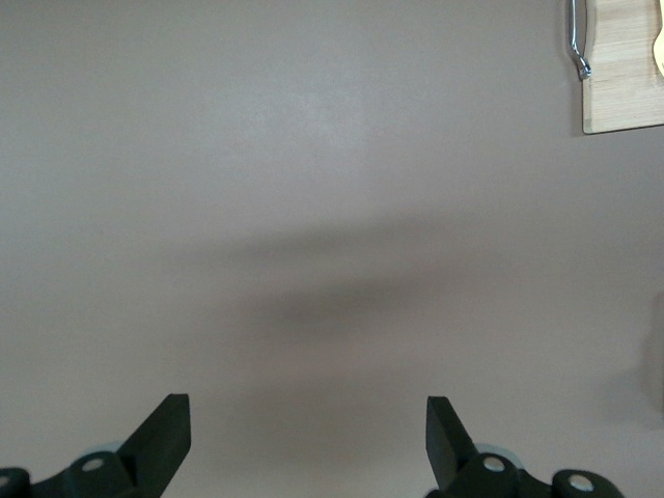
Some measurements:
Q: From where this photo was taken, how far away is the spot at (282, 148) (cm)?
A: I'd estimate 45.3 centimeters.
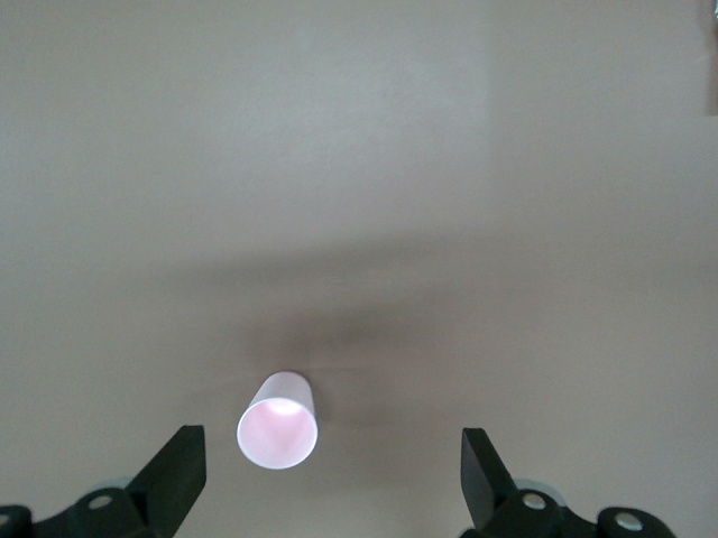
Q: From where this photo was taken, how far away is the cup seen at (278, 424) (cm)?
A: I'd estimate 47.6 centimeters.
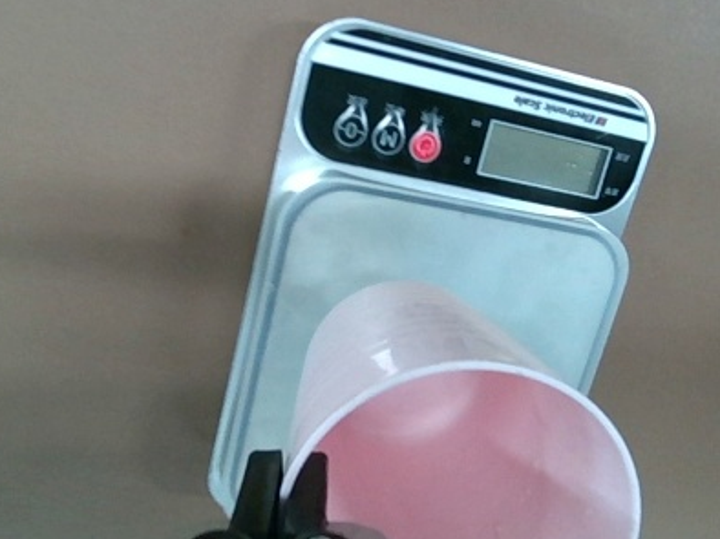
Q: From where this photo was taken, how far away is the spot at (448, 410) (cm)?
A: I'd estimate 21.6 centimeters.
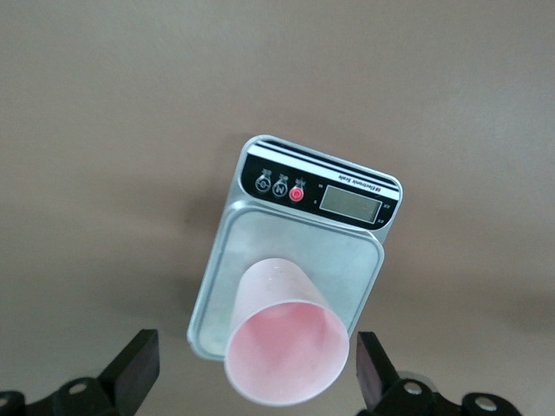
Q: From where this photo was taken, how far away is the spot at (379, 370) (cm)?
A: I'd estimate 11.6 centimeters.
